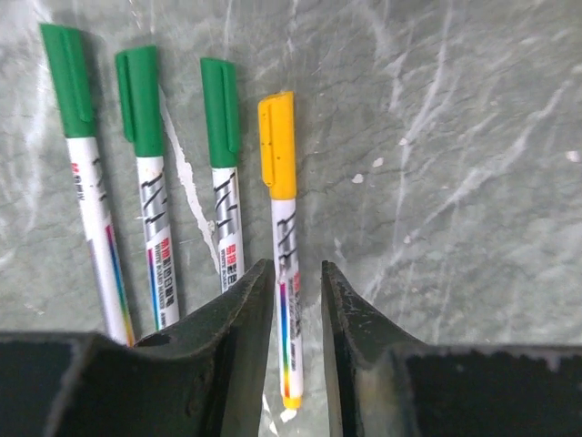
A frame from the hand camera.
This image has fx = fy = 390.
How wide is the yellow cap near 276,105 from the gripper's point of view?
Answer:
0.013 m
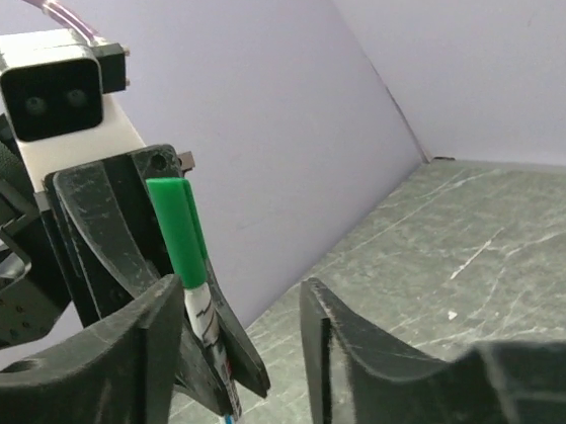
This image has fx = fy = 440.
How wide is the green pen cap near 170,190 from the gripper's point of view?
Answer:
0.013 m
